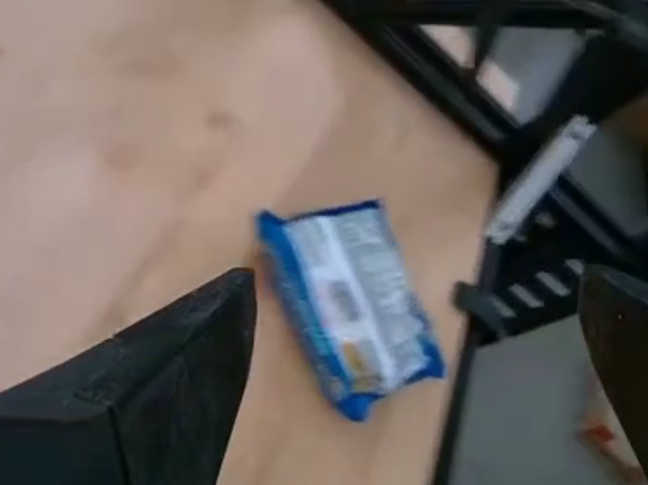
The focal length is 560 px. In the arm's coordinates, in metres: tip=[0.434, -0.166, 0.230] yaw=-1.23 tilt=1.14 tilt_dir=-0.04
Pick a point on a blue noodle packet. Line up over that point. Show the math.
Blue noodle packet: pixel (358, 320)
Going straight down, the gripper lands at: (75, 483)
Gap right in the picture ≈ 0.132 m
Gap up in the picture ≈ 0.107 m
Picture right, in the arm's axes = (cos(yaw), sin(yaw)) = (cos(-1.23), sin(-1.23)) = (0.334, -0.942)
Picture up, in the arm's axes = (-sin(yaw), cos(yaw)) = (0.942, 0.334)
Move = gap right · picture right + gap up · picture up = 0.132 · (0.334, -0.942) + 0.107 · (0.942, 0.334) = (0.145, -0.089) m
Goal = tip + move = (0.434, -0.166) + (0.145, -0.089) = (0.579, -0.255) m
Length of the move = √(0.145² + (-0.089)²) = 0.170 m
Lined up before the move (within 0.02 m)? 0.170 ≥ 0.02, so no
